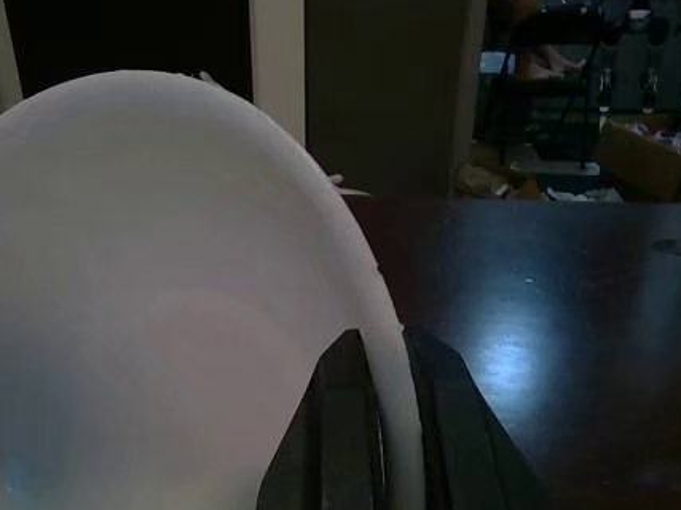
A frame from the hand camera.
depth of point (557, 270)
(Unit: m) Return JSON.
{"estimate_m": 0.53}
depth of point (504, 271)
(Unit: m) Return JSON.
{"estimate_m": 0.53}
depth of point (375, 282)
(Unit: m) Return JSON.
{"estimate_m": 0.09}
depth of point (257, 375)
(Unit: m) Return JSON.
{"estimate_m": 0.13}
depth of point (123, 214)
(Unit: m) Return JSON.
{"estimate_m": 0.13}
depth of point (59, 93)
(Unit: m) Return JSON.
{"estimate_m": 0.11}
